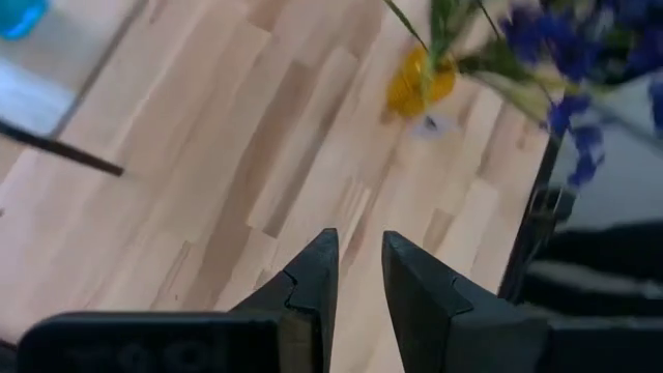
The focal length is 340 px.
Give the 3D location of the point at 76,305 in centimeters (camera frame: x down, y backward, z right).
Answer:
(13.3, -38.0, -29.5)

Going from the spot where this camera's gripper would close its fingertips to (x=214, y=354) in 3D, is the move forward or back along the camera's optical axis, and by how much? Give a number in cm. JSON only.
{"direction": "back", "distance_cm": 7.3}

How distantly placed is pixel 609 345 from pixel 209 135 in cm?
44.4

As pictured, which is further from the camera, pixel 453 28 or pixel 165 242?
pixel 165 242

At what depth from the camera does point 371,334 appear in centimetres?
43.9

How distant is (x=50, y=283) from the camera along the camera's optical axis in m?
0.378

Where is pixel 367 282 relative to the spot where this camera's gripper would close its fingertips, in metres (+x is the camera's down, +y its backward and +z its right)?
(0.105, -0.336, 0.034)

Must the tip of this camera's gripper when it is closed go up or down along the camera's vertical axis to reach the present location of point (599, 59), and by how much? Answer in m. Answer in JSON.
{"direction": "up", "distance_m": 0.107}

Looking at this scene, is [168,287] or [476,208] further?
[476,208]

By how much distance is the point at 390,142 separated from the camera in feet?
1.551

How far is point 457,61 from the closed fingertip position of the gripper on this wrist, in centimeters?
31.3

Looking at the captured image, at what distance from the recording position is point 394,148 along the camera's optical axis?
1.551 ft

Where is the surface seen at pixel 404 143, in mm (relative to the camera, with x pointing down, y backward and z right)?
(-65, -477, 100)

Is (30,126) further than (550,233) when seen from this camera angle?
No

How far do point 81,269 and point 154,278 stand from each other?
81mm

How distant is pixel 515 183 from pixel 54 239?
0.611m

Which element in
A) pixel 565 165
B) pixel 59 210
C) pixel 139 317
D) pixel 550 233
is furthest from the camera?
pixel 565 165

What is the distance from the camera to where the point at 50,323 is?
0.035 metres

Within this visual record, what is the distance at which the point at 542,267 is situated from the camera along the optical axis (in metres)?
0.524

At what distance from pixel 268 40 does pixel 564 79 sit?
1.173 feet

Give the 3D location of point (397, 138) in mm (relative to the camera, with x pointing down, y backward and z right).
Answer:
(-72, -476, 90)

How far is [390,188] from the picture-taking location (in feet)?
1.526

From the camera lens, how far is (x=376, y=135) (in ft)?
1.543

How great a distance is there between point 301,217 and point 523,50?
30.1 cm

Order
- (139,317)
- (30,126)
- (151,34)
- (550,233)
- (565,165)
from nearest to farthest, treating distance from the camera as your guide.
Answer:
(139,317) < (30,126) < (151,34) < (550,233) < (565,165)

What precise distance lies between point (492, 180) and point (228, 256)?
38.7cm

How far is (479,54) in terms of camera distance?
1.036ft
